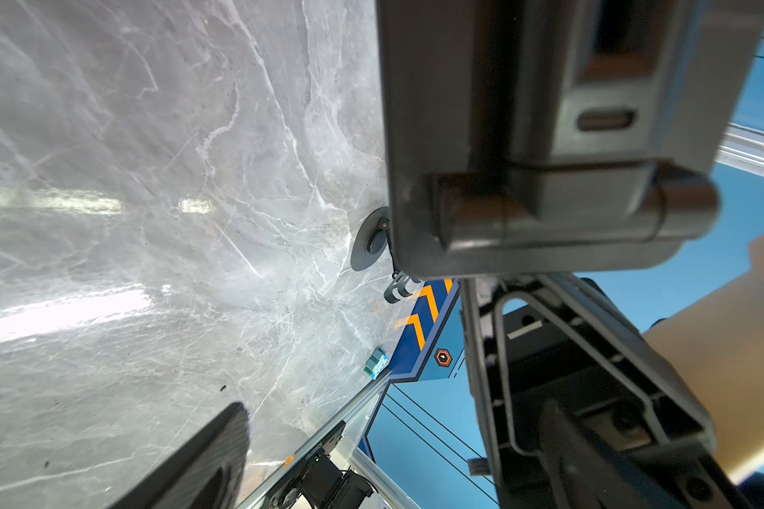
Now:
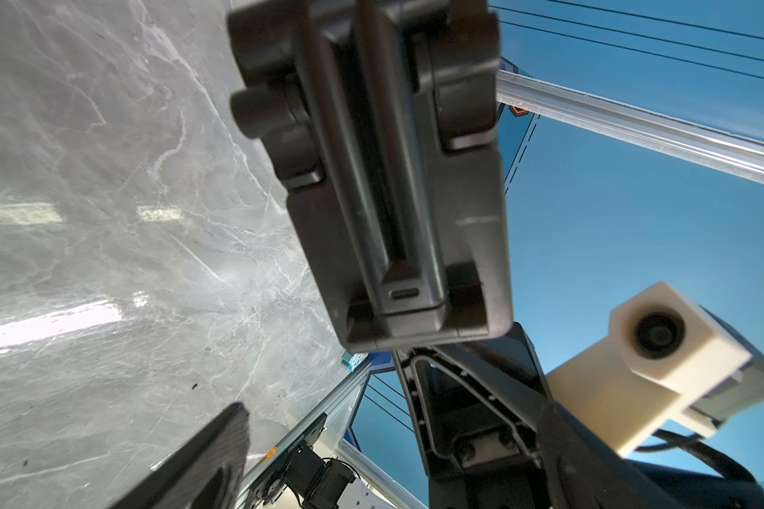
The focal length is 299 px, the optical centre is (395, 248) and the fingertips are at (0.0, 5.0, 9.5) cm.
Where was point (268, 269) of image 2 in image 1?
[306, 267]
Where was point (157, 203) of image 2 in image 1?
[203, 185]
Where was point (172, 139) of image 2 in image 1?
[224, 115]
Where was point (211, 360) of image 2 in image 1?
[241, 361]
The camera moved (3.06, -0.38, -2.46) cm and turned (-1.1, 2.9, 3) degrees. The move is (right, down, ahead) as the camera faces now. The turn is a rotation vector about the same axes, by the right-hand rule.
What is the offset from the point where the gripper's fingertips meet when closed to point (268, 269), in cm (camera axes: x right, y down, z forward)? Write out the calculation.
In image 1: (306, 267)
Lens distortion: small
With the camera's turn undone = (306, 267) rotated by (1.1, -2.9, -3) degrees = (290, 267)
Shift in x = 290 - 268 = 22 px
Pixels from centre = 290 - 395 = -105 px
Depth = (focal length * move right - pixels from centre * move ahead) / shift = (299 * 3.06 - (-105) * (-2.46)) / 22 = (914.94 - 258.3) / 22 = 656.64 / 22 = 29.8 cm
Right of the camera = (x - centre x) * depth / focal length = (268 - 395) * 29.8 / 299 = -12.7 cm
Down from the camera = (y - centre y) * depth / focal length = (269 - 248) * 29.8 / 299 = 2.1 cm
From the fingertips = (right, down, depth) - fingertips = (-12.7, 2.1, 29.8) - (0.0, 5.0, 9.5) = (-12.7, -2.9, 20.3) cm
Is that point where the fingertips would close? no
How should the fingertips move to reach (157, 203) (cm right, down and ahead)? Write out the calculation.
In image 1: (203, 185)
Lens distortion: small
With the camera's turn undone = (203, 185) rotated by (1.1, -2.9, -3) degrees = (177, 188)
Shift in x = 177 - 157 = 20 px
Pixels from centre = 177 - 395 = -218 px
Depth = (focal length * move right - pixels from centre * move ahead) / shift = (299 * 3.06 - (-218) * (-2.46)) / 20 = (914.94 - 536.28) / 20 = 378.66 / 20 = 18.9 cm
Right of the camera ≈ -15.0 cm
Down from the camera ≈ -2.7 cm
From the fingertips = (right, down, depth) - fingertips = (-15.0, -2.7, 18.9) - (0.0, 5.0, 9.5) = (-15.0, -7.7, 9.4) cm
Is that point where the fingertips would close? no
